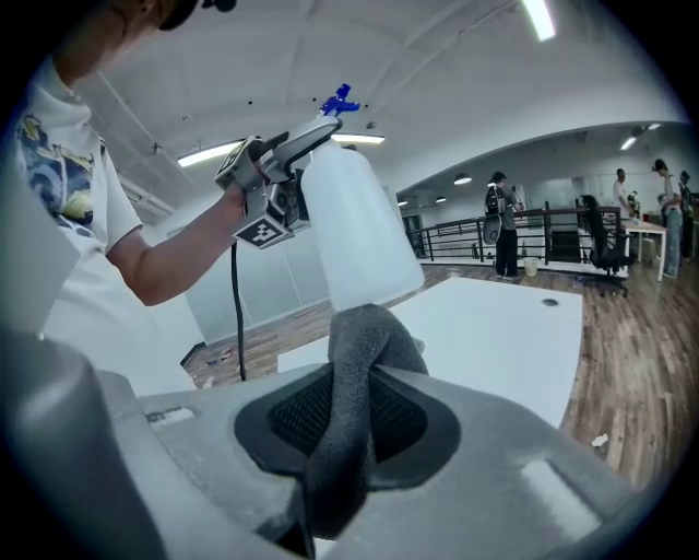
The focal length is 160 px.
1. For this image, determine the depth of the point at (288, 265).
3.18 m
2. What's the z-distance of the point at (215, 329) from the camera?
2.65 m
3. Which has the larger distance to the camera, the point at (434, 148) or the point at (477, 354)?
The point at (434, 148)
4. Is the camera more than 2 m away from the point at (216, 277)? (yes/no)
Yes
